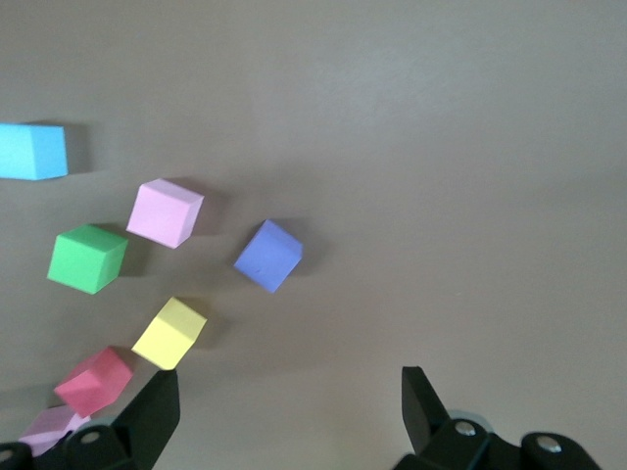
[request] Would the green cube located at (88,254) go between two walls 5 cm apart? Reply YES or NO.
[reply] NO
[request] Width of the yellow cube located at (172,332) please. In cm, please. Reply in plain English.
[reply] The estimated width of the yellow cube located at (172,332) is 5.9 cm.
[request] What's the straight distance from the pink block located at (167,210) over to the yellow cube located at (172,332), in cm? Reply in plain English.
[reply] Straight-line distance, the pink block located at (167,210) to the yellow cube located at (172,332): 16.1 cm.
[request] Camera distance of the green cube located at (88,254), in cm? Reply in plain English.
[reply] In camera coordinates, the green cube located at (88,254) has a depth of 45.7 cm.
